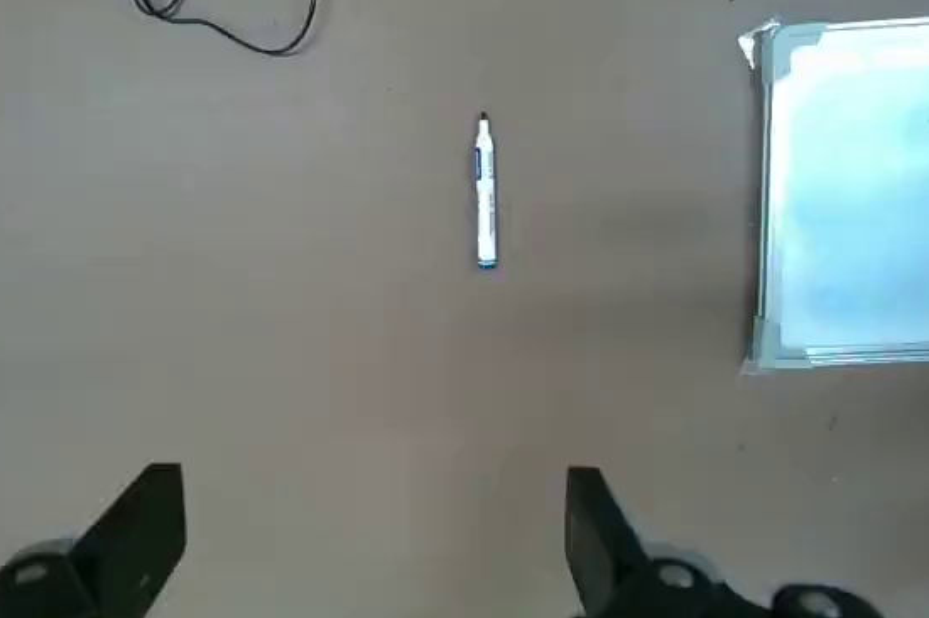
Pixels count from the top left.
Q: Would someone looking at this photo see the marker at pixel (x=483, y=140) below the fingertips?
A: No.
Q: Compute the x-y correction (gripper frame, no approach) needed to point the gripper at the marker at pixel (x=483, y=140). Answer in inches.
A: Right by 2.4in and up by 4.1in.
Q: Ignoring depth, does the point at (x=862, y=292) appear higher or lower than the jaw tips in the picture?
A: Higher.
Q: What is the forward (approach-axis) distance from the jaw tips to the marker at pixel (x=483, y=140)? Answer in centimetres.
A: 43.2cm.
